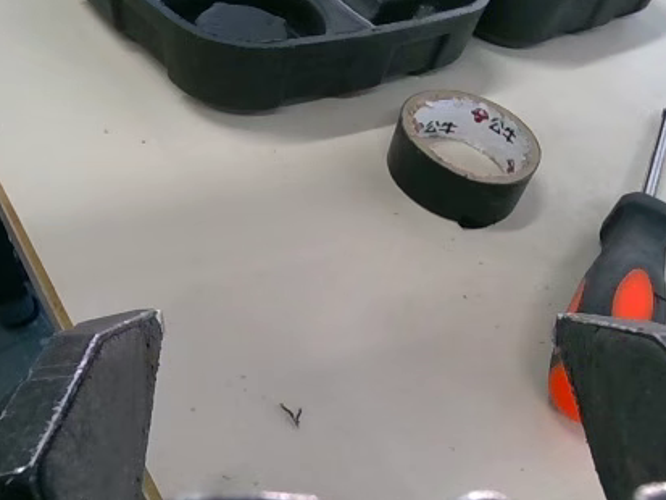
Before I pick it up, is the tape roll at (457, 134) wider than 3 cm?
Answer:
yes
Which one is closer to the lens, the screwdriver handle at (624, 283) or the tape roll at (457, 134), in this image?
Answer:
the screwdriver handle
